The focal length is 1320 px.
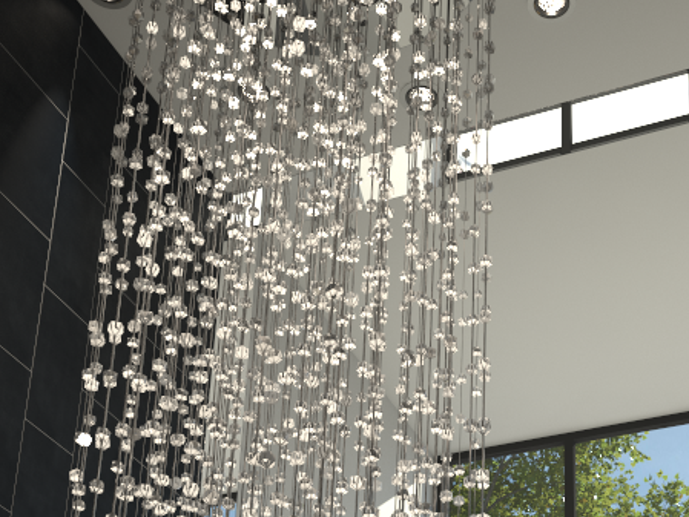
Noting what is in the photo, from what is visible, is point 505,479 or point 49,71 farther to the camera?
point 505,479

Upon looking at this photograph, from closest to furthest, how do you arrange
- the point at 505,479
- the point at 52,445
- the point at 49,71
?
1. the point at 52,445
2. the point at 49,71
3. the point at 505,479

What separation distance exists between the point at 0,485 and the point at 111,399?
0.83 metres

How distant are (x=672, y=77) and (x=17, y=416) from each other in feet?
10.0

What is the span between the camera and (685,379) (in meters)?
7.69

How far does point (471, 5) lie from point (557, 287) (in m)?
1.82

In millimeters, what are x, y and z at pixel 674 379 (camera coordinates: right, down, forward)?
(1888, 647, 7699)

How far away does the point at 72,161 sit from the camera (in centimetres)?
556

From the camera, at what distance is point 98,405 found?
5.25 metres

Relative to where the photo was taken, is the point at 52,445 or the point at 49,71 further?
the point at 49,71

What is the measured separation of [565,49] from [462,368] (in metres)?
2.34

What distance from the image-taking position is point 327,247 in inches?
182

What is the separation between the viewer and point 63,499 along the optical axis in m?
4.87

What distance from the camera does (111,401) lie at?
17.5 ft

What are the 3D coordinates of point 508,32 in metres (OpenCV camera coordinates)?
(0.67, -0.86, 5.86)

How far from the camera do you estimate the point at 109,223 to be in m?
4.47

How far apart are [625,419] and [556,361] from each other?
766mm

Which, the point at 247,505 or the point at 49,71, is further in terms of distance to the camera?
the point at 49,71

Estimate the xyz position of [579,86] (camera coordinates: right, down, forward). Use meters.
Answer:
(1.00, -0.69, 6.05)

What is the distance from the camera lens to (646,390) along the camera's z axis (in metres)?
7.80

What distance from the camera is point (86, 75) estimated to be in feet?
19.1

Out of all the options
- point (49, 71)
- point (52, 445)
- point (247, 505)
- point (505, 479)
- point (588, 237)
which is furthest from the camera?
point (505, 479)

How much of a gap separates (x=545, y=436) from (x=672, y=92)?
9.29ft
